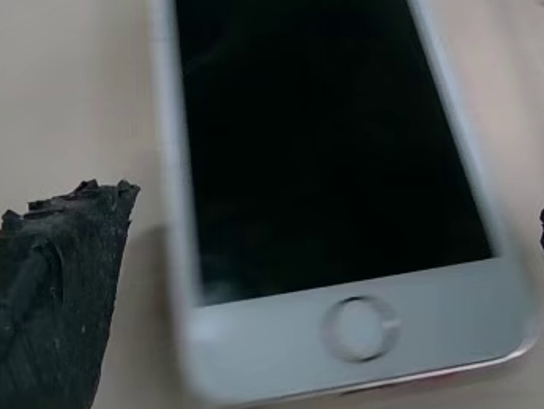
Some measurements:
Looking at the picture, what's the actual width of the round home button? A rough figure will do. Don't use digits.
Twelve millimetres
